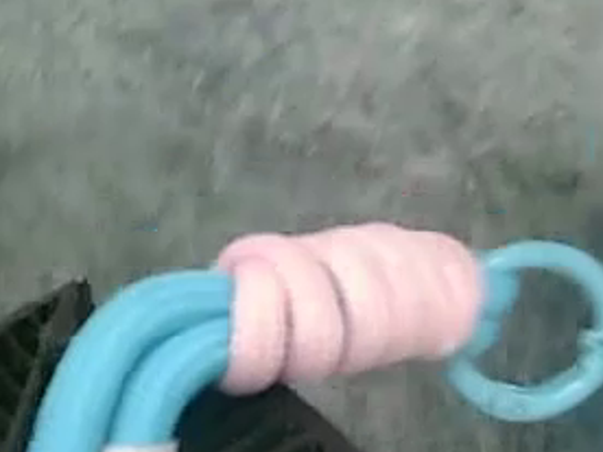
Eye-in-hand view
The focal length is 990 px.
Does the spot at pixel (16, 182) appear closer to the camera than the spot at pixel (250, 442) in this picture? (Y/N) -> N.
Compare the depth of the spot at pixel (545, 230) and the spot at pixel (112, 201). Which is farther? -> The spot at pixel (545, 230).
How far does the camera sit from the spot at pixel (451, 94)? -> 32.9 cm.
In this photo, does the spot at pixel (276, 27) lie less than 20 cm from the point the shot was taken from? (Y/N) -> N.
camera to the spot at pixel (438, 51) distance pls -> 33.1 cm.
